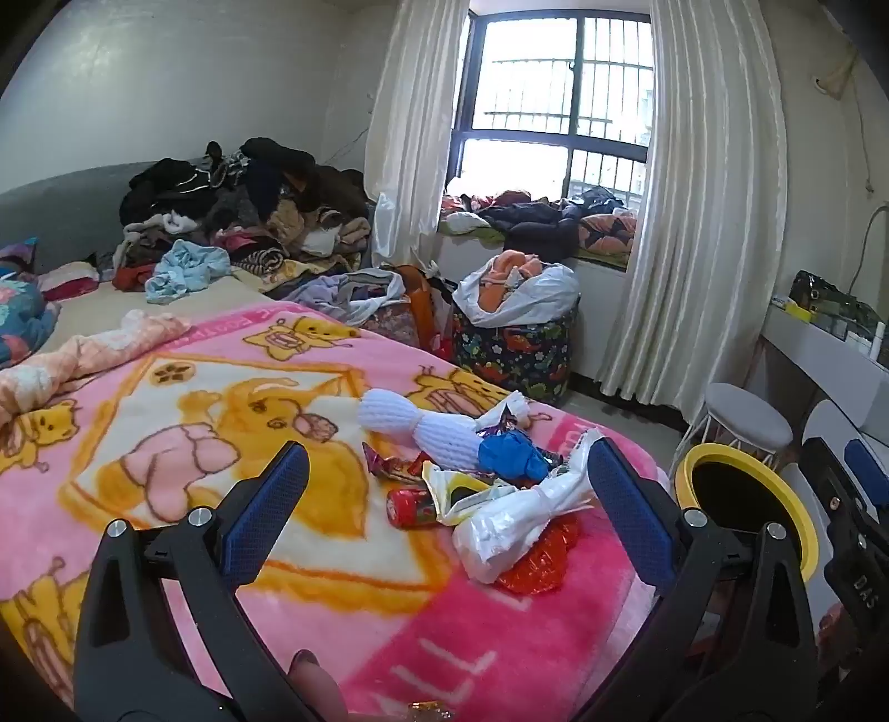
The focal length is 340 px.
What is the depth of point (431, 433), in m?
0.354
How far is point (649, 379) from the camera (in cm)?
129.0
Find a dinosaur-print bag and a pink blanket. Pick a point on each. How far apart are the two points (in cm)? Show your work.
Dinosaur-print bag: at (529, 359), depth ≈ 126.8 cm
Pink blanket: at (155, 440), depth ≈ 28.9 cm
Offset in the image plane ≈ 66.7 cm
Depth offset = 126.8 - 28.9 = 97.9 cm
Total distance = √(offset in the image plane² + depth offset²) = √(66.7² + 97.9²) = 118.5 cm
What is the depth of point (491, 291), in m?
1.283
